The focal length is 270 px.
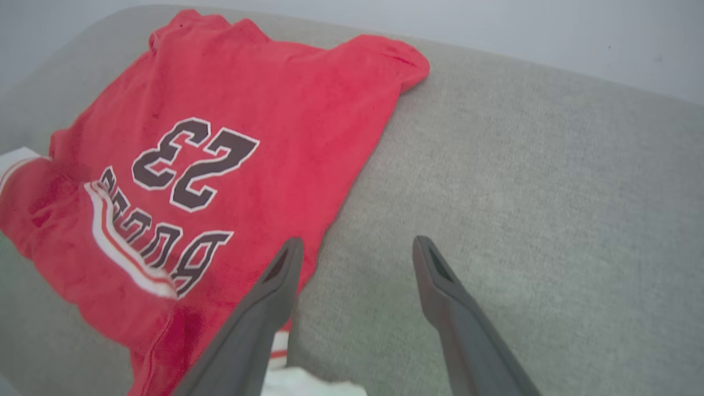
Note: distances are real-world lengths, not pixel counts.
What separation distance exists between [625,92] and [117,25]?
0.68 meters

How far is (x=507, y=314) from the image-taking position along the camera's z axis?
0.16m

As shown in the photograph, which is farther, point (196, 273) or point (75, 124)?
point (75, 124)

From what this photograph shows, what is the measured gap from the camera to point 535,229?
0.606 feet

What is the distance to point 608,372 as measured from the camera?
0.15 m

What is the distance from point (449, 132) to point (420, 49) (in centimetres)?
12.7

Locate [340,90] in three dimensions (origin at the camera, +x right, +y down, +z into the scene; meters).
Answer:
(-0.010, -0.099, 0.251)

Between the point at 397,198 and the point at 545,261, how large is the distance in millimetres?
104

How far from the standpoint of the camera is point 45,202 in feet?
0.70

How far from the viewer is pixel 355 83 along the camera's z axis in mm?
251

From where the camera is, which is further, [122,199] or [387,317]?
[122,199]

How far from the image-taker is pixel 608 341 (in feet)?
0.50

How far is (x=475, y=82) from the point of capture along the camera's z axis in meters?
0.27

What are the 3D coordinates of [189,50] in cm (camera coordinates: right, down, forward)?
(-17.3, -15.8, 28.5)

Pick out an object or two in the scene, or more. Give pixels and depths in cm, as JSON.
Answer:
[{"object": "garment", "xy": [248, 99], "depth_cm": 26.0}]

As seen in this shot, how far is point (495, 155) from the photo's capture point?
0.22 metres

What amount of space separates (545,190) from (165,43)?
0.39 metres

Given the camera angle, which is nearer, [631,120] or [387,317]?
[387,317]
